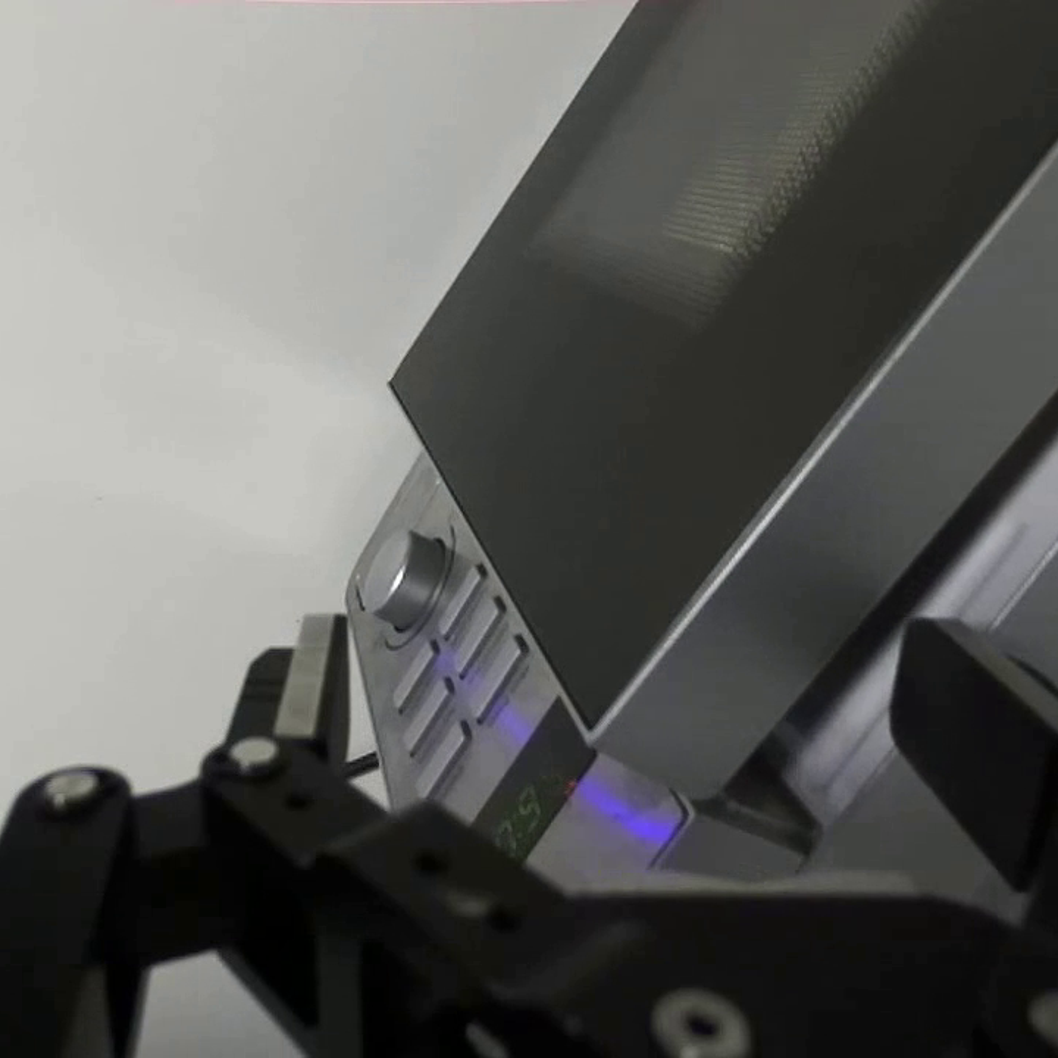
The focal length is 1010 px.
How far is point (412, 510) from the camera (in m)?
0.37
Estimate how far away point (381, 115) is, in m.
0.36
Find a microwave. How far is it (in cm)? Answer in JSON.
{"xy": [867, 210], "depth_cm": 17.4}
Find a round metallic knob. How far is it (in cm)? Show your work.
Position in the image: (404, 570)
Edges: (381, 618), (426, 538)
Apparent span = sqrt((426 - 381)^2 + (618 - 538)^2) = 92 px
Actual span: about 3.0 cm
Distance = focal length * actual span / apparent span = 1010 * 3.0 / 92 = 32.9 cm
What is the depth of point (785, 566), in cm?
15.8
